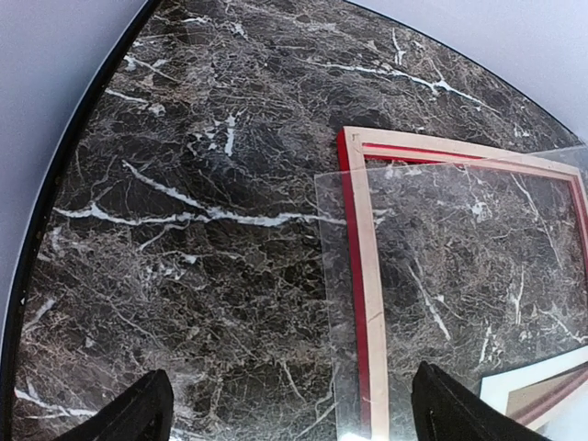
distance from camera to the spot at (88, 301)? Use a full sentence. Relative to the camera, the spot at (88, 301) sits at a depth of 20.3 cm.
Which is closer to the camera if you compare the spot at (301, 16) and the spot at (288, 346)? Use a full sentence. Of the spot at (301, 16) and the spot at (288, 346), the one in front from the camera's view is the spot at (288, 346).
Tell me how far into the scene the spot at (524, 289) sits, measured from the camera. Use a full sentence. The range from the camera to the spot at (524, 289) is 29.0 cm.
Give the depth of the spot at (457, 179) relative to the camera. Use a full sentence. The spot at (457, 179) sits 30.1 cm from the camera.
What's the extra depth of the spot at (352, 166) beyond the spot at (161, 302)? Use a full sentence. From the camera, the spot at (352, 166) is more distant than the spot at (161, 302) by 3.6 cm.
